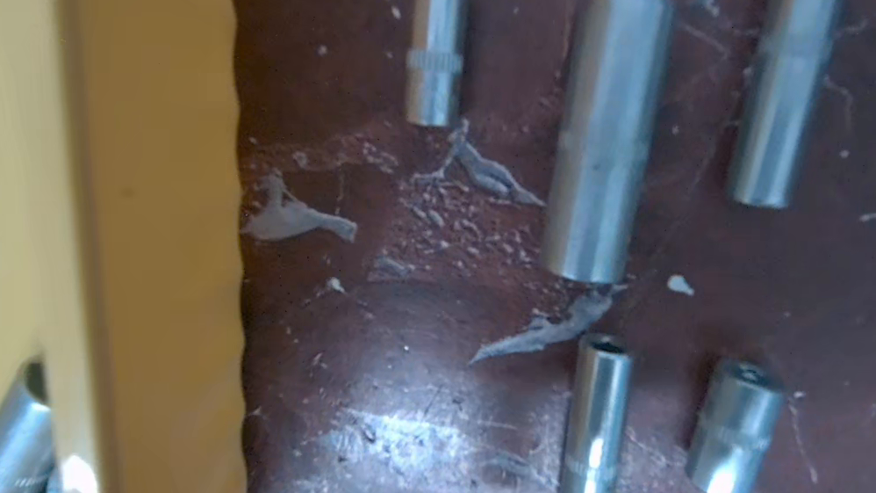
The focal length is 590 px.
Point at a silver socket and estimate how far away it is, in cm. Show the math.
Location: (792, 58)
Edges: (760, 44), (827, 60)
Apparent span = sqrt((827 - 760)^2 + (60 - 44)^2) = 69 px
Physical span: about 1.2 cm
Depth = focal length * physical span / apparent span = 590 * 1.2 / 69 = 10.3 cm
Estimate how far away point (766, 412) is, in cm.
11.8
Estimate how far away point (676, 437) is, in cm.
13.5
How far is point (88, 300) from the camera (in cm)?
7.1
